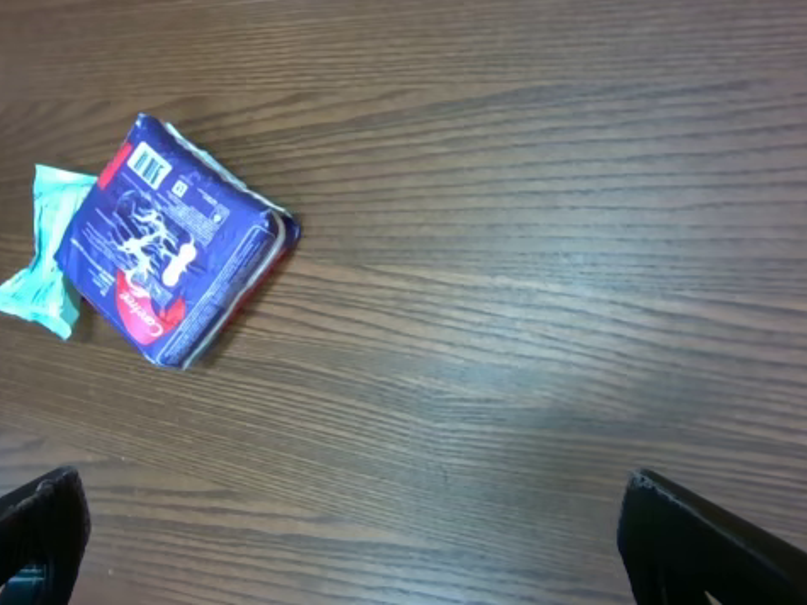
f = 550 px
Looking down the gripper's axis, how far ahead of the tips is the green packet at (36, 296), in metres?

0.304

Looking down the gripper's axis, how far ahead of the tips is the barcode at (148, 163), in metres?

0.288

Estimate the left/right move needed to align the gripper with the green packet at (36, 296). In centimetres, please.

left: 24.0

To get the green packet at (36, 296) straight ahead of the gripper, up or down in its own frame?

down

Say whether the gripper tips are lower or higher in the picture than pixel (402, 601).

higher

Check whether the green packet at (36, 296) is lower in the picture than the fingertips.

no

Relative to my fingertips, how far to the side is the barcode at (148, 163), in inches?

left: 5.2

